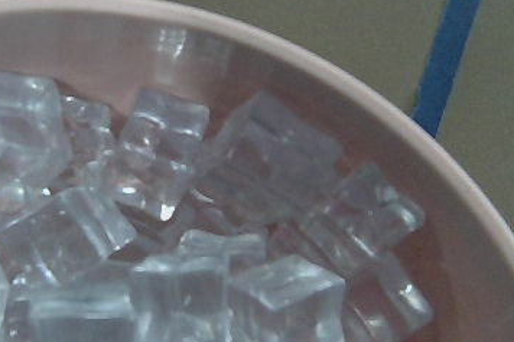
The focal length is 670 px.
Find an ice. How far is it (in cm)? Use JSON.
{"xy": [286, 302], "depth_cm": 15.6}
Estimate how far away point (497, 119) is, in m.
0.214
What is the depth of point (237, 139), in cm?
16.0
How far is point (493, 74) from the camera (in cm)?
21.3
